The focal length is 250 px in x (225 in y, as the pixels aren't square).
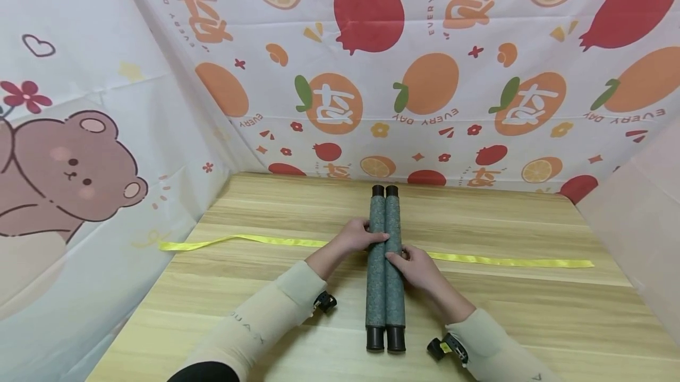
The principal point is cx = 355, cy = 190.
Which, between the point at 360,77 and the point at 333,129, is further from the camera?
the point at 333,129

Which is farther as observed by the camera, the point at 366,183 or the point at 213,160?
the point at 366,183

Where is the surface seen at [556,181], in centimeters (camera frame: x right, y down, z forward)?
(55.9, -2.7, 69.7)

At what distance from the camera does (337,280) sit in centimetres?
52.9

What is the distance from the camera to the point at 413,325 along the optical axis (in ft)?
1.501

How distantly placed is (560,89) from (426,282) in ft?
1.633

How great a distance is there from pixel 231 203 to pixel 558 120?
32.01 inches

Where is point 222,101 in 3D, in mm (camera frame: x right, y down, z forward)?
(-294, -219, 554)

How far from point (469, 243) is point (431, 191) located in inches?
7.67

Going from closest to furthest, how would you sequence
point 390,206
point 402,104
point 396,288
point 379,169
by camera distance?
1. point 396,288
2. point 402,104
3. point 390,206
4. point 379,169

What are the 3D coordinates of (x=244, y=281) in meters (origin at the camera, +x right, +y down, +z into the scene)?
(-0.229, 0.209, 0.514)

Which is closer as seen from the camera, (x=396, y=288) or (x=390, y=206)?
(x=396, y=288)

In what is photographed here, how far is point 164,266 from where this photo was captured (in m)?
0.528

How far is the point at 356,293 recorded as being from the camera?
0.514m

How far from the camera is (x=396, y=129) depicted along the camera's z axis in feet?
1.919

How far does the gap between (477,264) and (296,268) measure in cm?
40.6

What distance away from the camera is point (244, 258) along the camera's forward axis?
55.8 centimetres

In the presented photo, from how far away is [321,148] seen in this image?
2.135ft

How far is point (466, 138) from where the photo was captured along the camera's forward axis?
1.971 ft

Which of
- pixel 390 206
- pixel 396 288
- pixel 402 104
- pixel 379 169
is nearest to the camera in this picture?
pixel 396 288

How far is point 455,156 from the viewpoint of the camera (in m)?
0.655

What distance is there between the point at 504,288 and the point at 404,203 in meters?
0.304

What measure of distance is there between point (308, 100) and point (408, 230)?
0.410 metres
